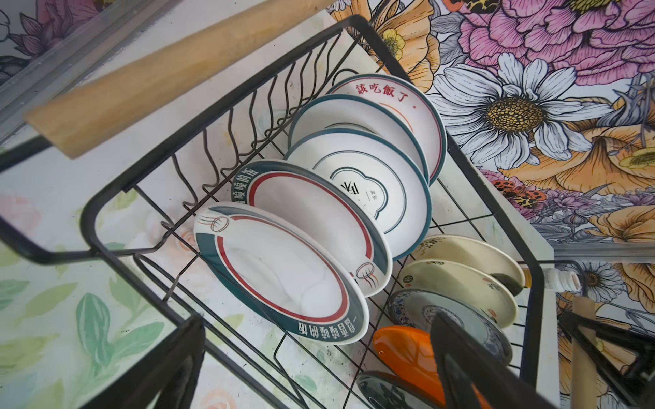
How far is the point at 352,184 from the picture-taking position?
0.249 metres

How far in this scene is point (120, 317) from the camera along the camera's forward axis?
8.92 inches

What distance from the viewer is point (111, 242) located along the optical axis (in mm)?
234

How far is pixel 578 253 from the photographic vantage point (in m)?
0.719

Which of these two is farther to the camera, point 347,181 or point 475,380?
point 347,181

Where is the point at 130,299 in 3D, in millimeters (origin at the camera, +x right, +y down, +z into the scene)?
(-190, 97, 233)

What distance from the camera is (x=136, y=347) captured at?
228mm

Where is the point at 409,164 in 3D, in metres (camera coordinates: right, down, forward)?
(0.089, -0.031, 0.226)

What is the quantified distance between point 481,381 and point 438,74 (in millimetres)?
534

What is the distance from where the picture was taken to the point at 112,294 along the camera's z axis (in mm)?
227

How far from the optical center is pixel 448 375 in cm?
8.5

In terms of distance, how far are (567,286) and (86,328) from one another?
0.815 meters

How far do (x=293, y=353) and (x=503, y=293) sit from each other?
26.6cm

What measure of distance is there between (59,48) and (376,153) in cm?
40.0

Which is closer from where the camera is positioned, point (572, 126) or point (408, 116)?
point (408, 116)

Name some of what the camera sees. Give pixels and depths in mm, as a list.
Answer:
- rearmost white plate [386,90]: 278 mm

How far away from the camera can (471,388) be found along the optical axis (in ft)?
0.260

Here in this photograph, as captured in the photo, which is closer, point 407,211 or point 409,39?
point 407,211
